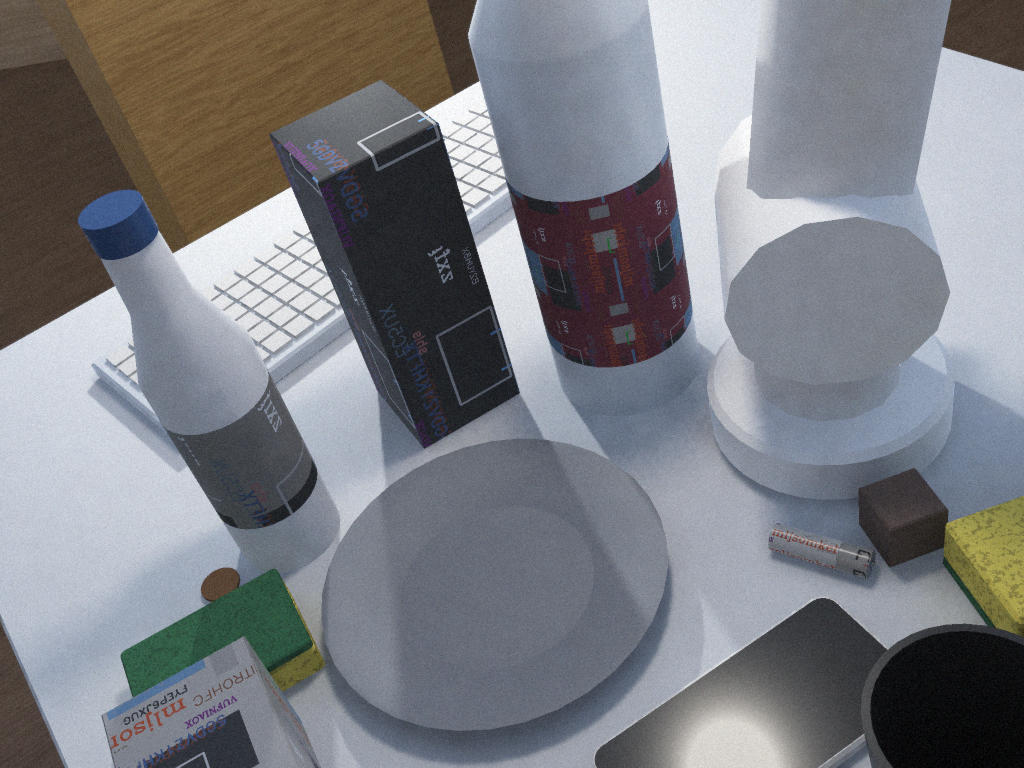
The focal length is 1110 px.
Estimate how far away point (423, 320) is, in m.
0.623
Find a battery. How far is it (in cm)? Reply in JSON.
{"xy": [822, 550], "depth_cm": 54.4}
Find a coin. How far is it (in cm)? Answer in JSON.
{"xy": [220, 583], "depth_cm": 63.1}
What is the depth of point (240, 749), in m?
0.462
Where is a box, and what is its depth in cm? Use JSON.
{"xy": [400, 257], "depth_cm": 59.3}
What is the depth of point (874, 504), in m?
0.536
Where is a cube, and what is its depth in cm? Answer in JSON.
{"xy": [902, 517], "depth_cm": 52.7}
